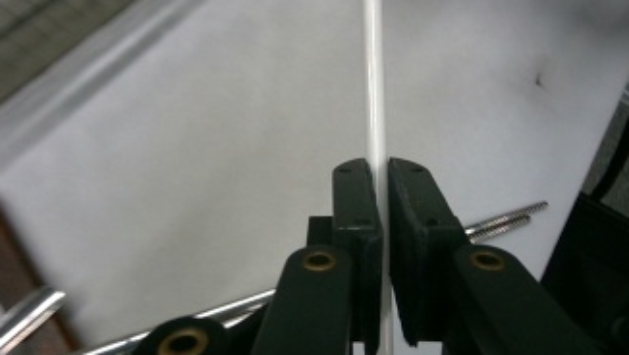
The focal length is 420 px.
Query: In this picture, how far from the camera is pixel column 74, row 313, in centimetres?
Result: 17 cm
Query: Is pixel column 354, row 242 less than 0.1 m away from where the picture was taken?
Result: yes
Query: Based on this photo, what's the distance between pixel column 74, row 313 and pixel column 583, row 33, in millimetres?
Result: 306 mm
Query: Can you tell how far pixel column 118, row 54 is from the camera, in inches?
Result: 8 in
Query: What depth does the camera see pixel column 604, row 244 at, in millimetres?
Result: 292 mm
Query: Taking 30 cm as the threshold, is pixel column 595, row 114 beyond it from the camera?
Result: no
